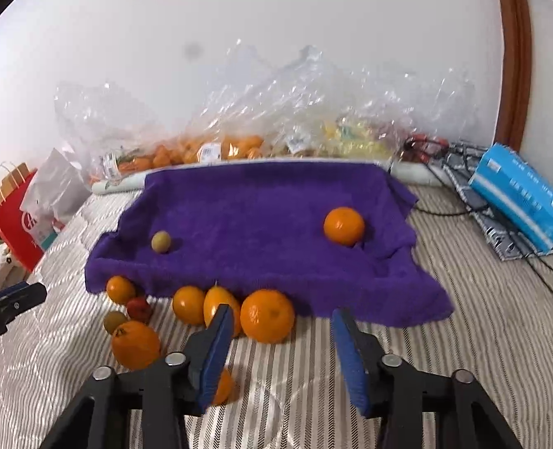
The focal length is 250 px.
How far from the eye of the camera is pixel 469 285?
0.654ft

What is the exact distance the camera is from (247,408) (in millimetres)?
148

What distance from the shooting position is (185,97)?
1.439 feet

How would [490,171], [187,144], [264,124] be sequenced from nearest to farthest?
[490,171] < [264,124] < [187,144]

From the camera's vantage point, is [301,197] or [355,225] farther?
[301,197]

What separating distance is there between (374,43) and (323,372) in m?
0.524

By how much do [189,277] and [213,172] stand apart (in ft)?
0.681

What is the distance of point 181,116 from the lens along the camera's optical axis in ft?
1.525

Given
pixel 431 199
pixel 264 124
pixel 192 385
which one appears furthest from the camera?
pixel 264 124

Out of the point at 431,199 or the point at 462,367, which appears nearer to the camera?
the point at 462,367

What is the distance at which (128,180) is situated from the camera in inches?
16.90

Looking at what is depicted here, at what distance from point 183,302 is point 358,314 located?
5.83 inches

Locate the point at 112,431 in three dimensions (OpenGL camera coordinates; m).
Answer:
(-0.044, -0.052, -0.038)

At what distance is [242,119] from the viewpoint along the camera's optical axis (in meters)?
0.438

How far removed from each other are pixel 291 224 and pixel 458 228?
0.713 ft

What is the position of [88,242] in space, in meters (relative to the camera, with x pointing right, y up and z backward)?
(-0.314, -0.022, -0.339)

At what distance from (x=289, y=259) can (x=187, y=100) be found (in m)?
0.391

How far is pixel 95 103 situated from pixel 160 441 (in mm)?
472

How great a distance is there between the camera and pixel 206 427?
13.6 cm

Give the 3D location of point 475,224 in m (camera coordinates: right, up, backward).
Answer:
(0.271, 0.007, -0.269)

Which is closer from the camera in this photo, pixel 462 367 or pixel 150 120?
pixel 462 367

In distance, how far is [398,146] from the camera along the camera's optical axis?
32.4cm

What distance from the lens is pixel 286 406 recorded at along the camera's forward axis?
0.147m
